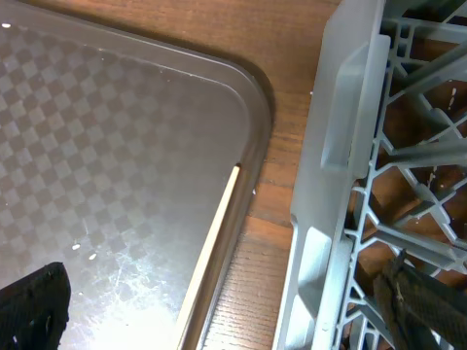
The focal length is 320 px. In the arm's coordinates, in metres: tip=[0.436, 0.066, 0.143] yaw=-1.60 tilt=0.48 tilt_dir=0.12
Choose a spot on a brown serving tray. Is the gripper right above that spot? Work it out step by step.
Brown serving tray: pixel (86, 125)
Spot straight below the gripper: (233, 229)
Error right in the image ≈ -0.118 m
Error up in the image ≈ 0.081 m
Image right, in the arm's axes = (cos(yaw), sin(yaw)) = (cos(-1.60), sin(-1.60)) = (-0.029, -1.000)
Image up, in the arm's axes = (-sin(yaw), cos(yaw)) = (1.000, -0.029)
Move = error right × image right + error up × image up = -0.118 × (-0.029, -1.000) + 0.081 × (1.000, -0.029) = (0.084, 0.116) m
Goal = tip + move = (0.436, 0.066) + (0.084, 0.116) = (0.520, 0.182) m
Length of the move = √(0.084² + 0.116²) = 0.143 m
Lined up (within 0.02 m)? 0.143 ≥ 0.02, so no
